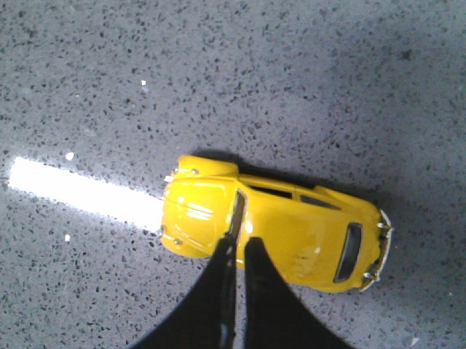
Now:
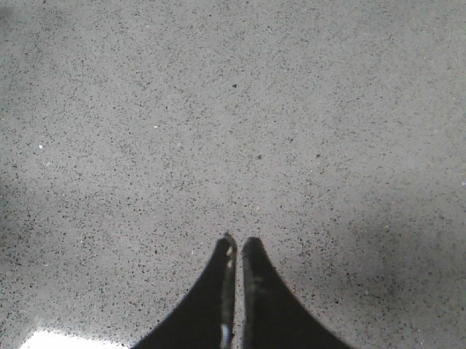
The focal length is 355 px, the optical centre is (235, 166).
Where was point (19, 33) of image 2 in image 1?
out of view
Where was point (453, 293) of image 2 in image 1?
out of view
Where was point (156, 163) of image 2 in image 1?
[188, 36]
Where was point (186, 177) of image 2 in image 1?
[247, 77]
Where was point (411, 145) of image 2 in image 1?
out of view
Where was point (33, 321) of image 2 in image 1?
out of view
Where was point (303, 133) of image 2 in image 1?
out of view
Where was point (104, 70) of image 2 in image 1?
out of view
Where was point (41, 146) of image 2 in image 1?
out of view
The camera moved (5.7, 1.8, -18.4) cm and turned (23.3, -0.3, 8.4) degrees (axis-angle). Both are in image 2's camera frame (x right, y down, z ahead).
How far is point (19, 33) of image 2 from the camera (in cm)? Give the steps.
Match in image 1: out of view, so can't triangulate
Depth ~ 45.9 cm
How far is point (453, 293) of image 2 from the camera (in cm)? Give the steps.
Match in image 1: out of view, so can't triangulate
Depth ~ 31.0 cm
